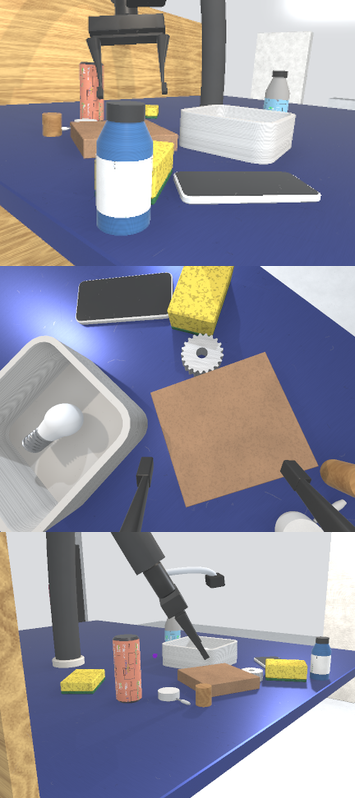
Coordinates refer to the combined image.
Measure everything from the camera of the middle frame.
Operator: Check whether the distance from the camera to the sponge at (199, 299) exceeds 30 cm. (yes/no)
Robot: no
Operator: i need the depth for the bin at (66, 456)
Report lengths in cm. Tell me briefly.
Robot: The bin at (66, 456) appears at a camera distance of 22.8 cm.
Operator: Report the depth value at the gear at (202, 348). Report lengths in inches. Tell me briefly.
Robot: The depth of the gear at (202, 348) is 8.4 in.
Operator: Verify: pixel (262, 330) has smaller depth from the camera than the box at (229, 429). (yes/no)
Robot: no
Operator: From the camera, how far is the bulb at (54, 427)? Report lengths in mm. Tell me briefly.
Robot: In this image, the depth of the bulb at (54, 427) is roughly 194 mm.
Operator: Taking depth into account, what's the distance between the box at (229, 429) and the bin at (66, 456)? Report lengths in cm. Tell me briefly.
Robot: From the box at (229, 429) to the bin at (66, 456) it is 22.1 cm.
